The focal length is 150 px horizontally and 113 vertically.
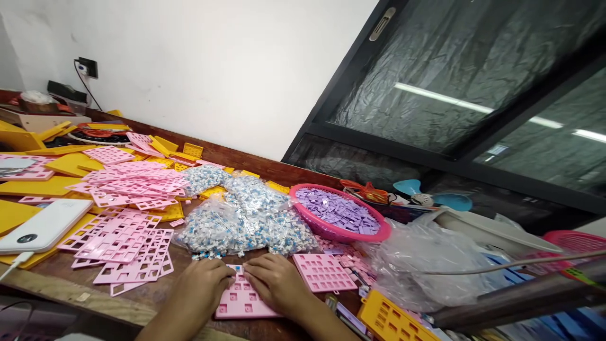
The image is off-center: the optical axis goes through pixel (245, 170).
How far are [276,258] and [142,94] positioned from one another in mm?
1021

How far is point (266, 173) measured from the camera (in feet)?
2.667

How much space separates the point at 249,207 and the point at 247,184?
135mm

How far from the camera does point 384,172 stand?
0.882 m

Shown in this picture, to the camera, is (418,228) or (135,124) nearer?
(418,228)

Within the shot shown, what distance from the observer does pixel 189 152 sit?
848 mm

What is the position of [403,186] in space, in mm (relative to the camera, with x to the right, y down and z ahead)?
(816, 108, 773)

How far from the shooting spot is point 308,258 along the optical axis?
421 millimetres

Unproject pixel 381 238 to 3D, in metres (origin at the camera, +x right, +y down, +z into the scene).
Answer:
(0.426, 0.277, 0.468)

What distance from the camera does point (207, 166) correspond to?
674mm

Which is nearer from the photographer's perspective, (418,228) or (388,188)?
(418,228)

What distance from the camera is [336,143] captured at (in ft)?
2.790

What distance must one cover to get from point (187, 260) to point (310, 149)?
94.0 cm

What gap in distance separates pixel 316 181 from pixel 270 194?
0.426 meters

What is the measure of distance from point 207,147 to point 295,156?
1.882 feet

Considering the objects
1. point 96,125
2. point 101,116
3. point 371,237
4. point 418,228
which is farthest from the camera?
point 101,116

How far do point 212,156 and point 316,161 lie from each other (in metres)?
0.641

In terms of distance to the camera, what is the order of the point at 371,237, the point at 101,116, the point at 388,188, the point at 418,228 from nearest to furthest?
the point at 418,228
the point at 371,237
the point at 101,116
the point at 388,188

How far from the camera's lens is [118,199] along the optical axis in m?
0.370

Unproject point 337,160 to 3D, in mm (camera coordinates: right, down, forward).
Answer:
(541, -78, 873)

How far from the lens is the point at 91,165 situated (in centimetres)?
50.0

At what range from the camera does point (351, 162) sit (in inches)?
33.59

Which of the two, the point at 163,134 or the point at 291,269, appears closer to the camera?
the point at 291,269
